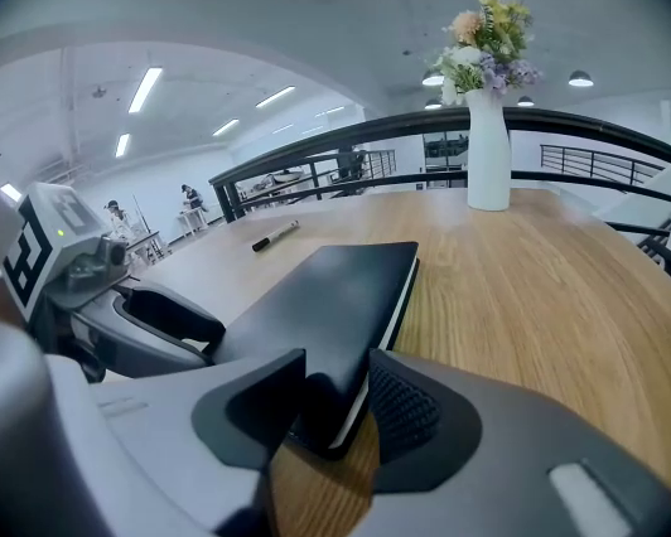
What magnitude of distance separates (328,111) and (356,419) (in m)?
5.64

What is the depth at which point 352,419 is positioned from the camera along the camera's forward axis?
0.10 meters

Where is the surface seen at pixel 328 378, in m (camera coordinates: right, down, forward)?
(-0.004, 0.067, 0.107)

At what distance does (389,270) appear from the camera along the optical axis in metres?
0.16

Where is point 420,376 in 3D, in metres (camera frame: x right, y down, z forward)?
(0.033, 0.043, 0.066)

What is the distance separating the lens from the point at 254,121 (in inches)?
174.52

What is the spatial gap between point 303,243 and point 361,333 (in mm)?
268

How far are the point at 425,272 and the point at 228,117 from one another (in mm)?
6509

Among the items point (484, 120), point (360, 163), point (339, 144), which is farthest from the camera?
point (360, 163)

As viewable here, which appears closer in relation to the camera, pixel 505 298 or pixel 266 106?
pixel 505 298

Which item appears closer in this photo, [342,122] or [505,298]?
[505,298]

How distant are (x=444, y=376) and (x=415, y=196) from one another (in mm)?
536

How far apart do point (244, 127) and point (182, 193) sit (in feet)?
8.99

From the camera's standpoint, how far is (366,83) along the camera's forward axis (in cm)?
293.9

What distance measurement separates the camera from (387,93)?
12.555 ft

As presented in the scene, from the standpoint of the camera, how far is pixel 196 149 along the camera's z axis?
15.184 ft

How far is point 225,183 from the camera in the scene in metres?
1.07

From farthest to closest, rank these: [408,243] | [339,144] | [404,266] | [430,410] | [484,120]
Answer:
1. [339,144]
2. [484,120]
3. [408,243]
4. [404,266]
5. [430,410]

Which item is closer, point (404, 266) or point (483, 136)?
point (404, 266)

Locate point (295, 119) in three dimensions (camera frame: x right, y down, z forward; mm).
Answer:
(-1093, -4015, 4266)

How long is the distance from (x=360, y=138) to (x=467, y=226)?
0.58 metres

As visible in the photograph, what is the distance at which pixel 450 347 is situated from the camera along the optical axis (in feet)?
0.41

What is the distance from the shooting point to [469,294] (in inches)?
6.30
